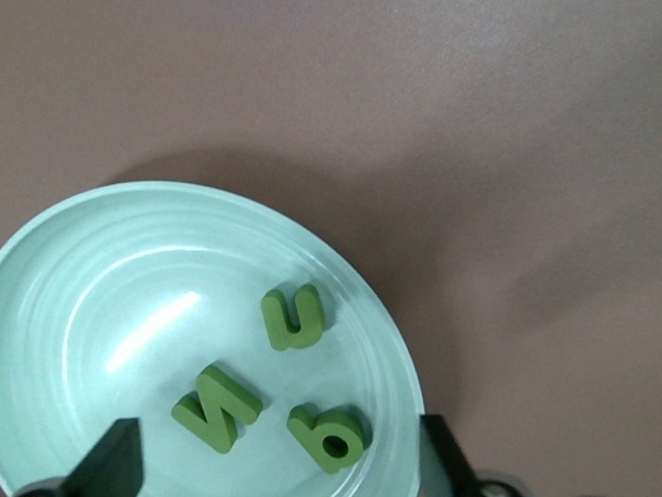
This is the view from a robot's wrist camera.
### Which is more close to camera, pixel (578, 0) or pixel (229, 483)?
Pixel (578, 0)

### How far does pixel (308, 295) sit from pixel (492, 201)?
0.079 m

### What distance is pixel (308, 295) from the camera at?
0.192 m

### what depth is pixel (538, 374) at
0.201 m

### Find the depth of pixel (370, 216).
0.195 m

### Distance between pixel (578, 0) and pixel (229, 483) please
0.243 m

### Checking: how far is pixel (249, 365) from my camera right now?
0.213 m

